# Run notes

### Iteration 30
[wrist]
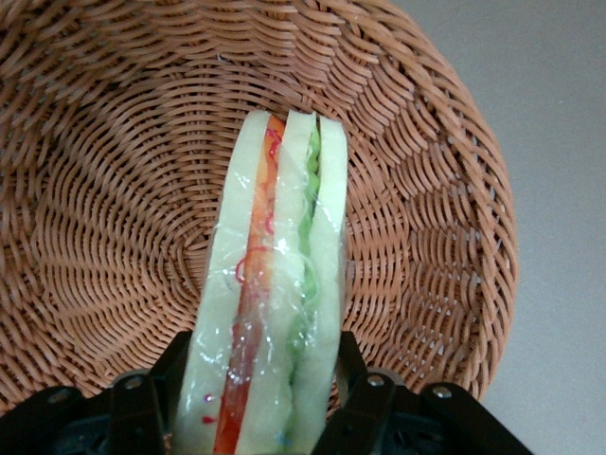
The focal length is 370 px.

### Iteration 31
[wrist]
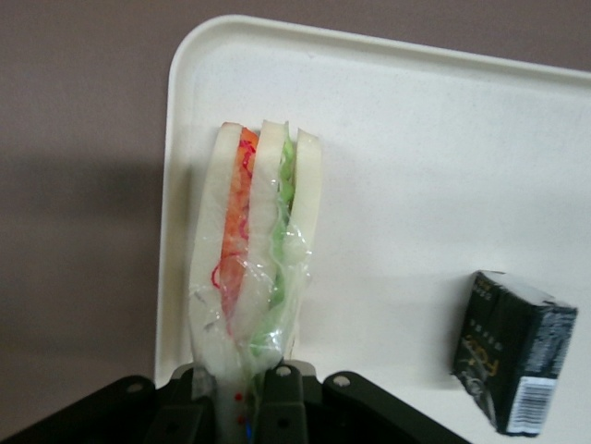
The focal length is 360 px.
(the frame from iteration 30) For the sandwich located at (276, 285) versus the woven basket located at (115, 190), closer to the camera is the sandwich.
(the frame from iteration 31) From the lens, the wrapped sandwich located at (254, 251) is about 14 cm away.
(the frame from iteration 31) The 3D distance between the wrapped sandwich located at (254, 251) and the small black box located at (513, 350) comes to 15 cm.
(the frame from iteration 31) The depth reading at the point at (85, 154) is 20 cm.
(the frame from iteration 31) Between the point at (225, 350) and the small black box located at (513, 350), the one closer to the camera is the point at (225, 350).
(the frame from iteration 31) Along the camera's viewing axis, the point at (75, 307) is 21 cm out.
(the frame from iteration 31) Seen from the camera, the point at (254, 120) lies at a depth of 20 cm.
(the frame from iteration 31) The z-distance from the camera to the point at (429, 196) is 22 cm.
